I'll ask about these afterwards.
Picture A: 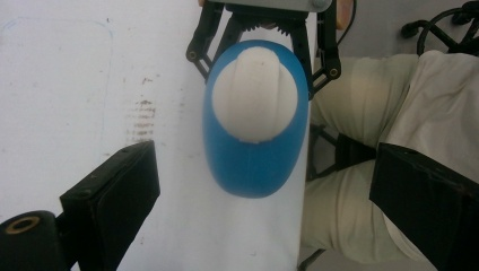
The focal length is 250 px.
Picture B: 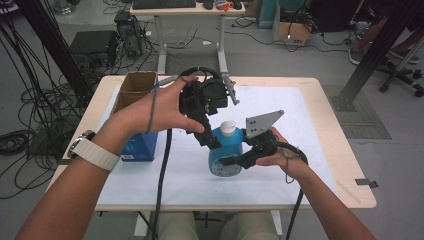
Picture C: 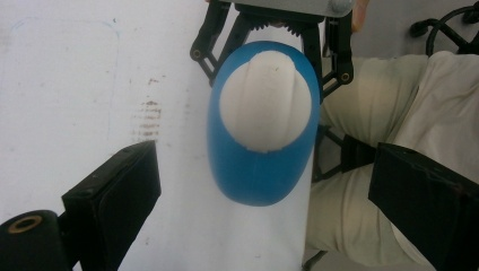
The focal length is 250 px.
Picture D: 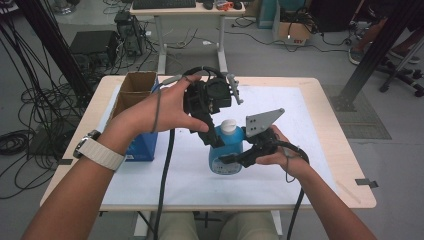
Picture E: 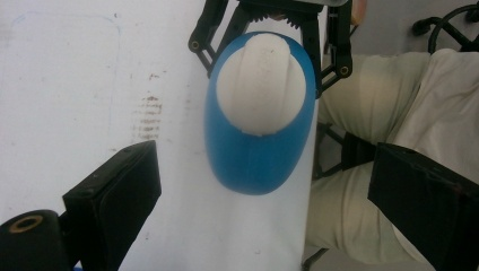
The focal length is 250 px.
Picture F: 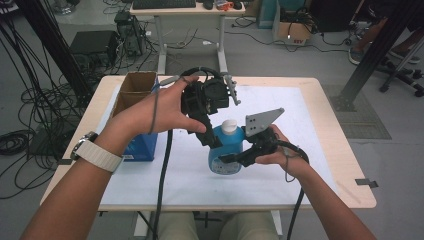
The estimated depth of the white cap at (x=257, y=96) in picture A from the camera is 3.9in.
